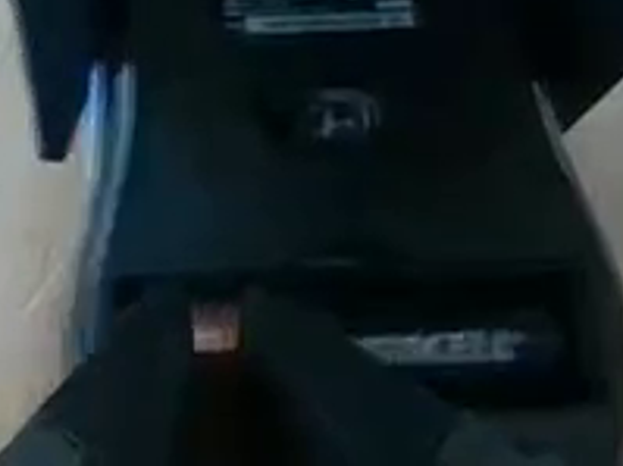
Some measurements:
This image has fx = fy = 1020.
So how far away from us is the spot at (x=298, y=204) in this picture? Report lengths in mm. 112
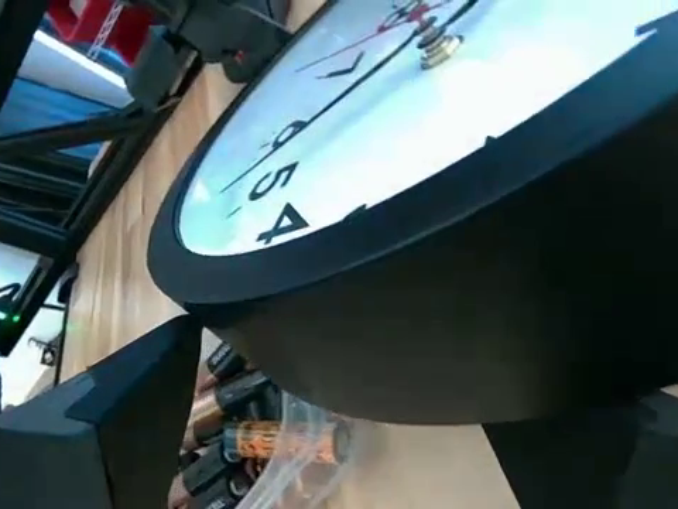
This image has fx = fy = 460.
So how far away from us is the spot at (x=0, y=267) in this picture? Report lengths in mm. 2218
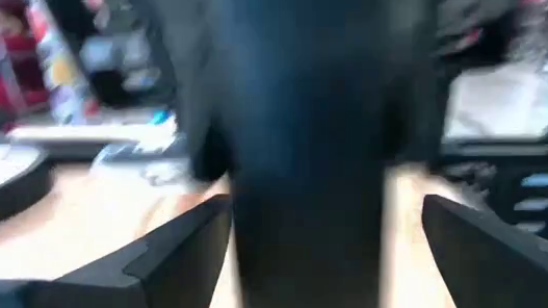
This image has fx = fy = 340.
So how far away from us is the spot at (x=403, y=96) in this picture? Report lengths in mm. 79
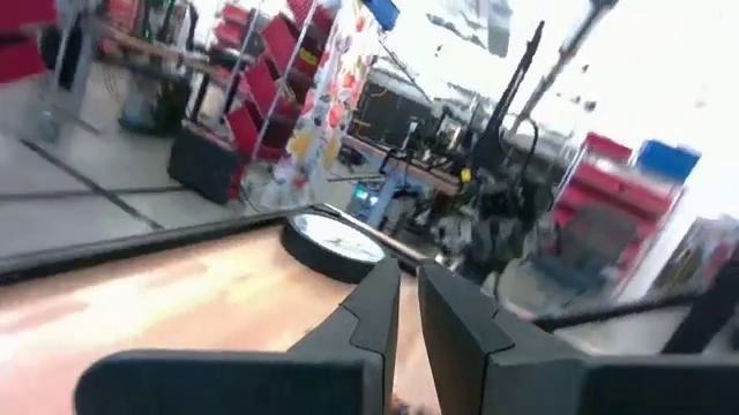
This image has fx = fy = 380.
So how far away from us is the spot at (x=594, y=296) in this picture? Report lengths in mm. 3016
